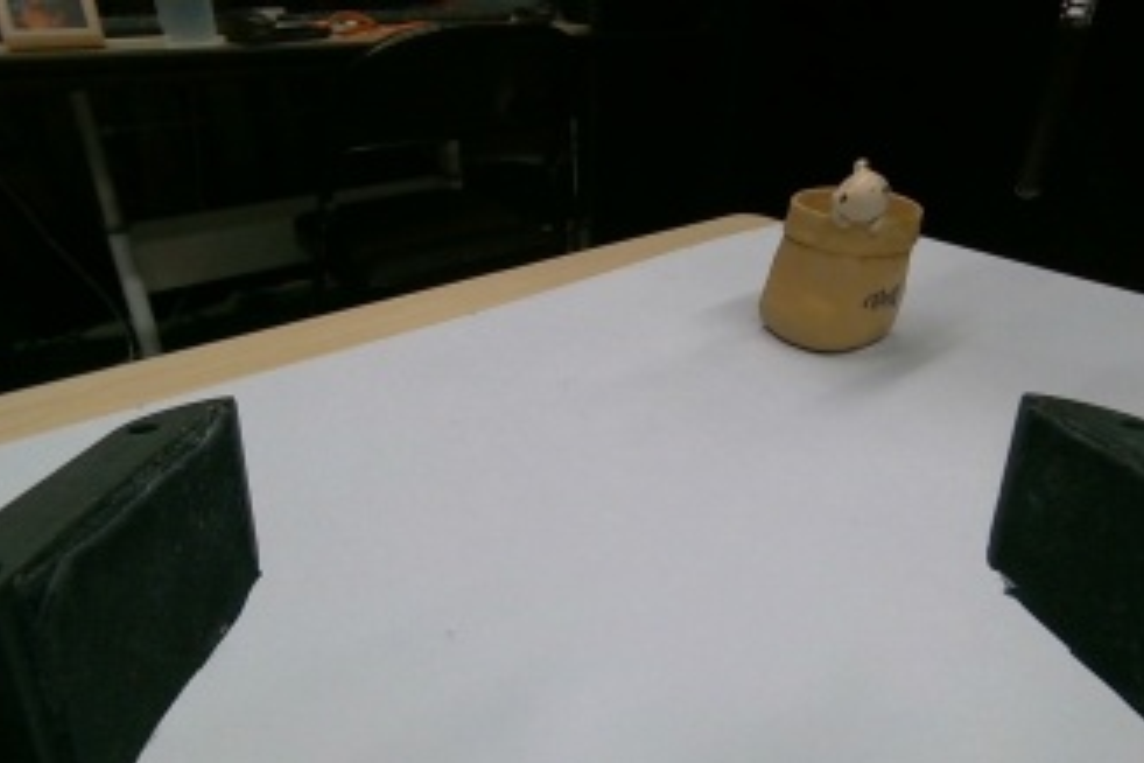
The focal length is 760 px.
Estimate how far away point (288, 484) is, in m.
0.33
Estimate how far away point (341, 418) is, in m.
0.38
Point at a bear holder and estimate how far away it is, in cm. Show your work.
Position in the image: (851, 229)
Opposite edges: (816, 347), (871, 170)
Span in pixels = √((871 - 816)² + (347 - 170)²) = 185 px
Physical span ≈ 9.9 cm
Distance = focal length · physical span / span in pixels = 760 · 9.9 / 185 = 40.7 cm
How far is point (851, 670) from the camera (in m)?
0.24
